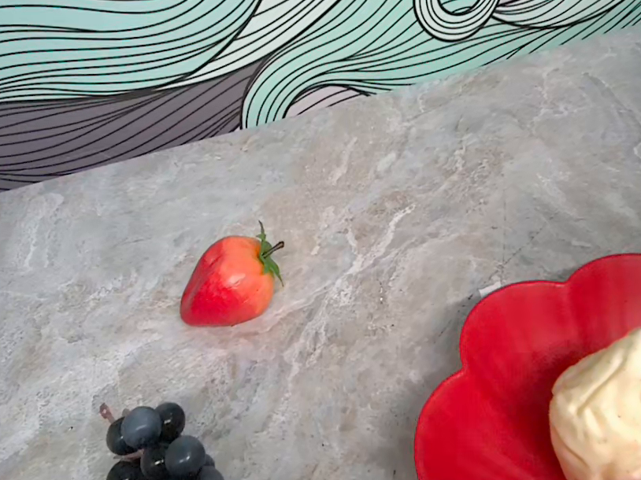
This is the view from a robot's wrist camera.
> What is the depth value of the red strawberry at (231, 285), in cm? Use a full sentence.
The red strawberry at (231, 285) appears at a camera distance of 36.3cm.
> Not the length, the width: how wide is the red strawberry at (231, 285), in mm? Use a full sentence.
Side to side, the width of the red strawberry at (231, 285) is about 57mm.
